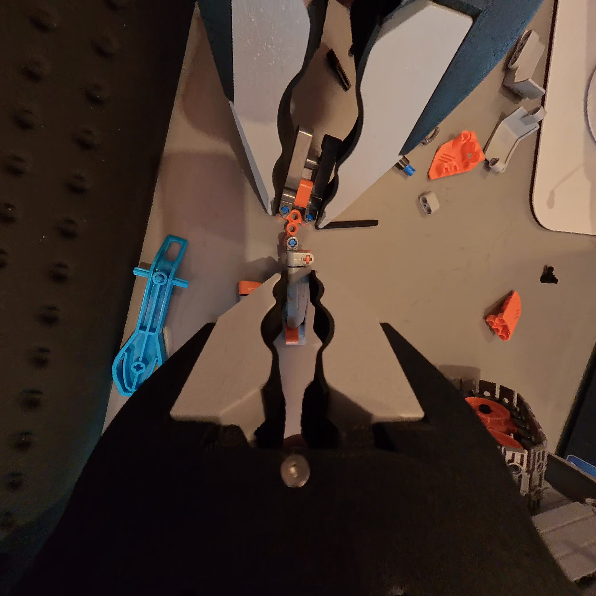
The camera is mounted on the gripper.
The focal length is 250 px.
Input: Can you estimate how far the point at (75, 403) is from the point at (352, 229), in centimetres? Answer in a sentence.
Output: The actual distance between the point at (352, 229) and the point at (75, 403) is close to 19.5 centimetres.
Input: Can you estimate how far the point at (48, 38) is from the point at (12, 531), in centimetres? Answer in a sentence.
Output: The actual distance between the point at (12, 531) and the point at (48, 38) is close to 23.8 centimetres.
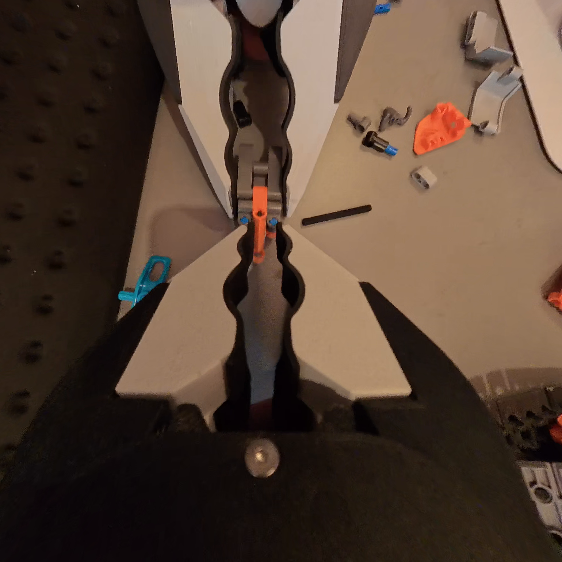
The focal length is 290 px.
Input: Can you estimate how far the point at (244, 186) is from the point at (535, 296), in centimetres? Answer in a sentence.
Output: The actual distance between the point at (535, 296) and the point at (244, 186) is close to 20.7 centimetres.
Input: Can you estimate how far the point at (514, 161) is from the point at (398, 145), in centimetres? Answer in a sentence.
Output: The actual distance between the point at (398, 145) and the point at (514, 161) is close to 9.1 centimetres.
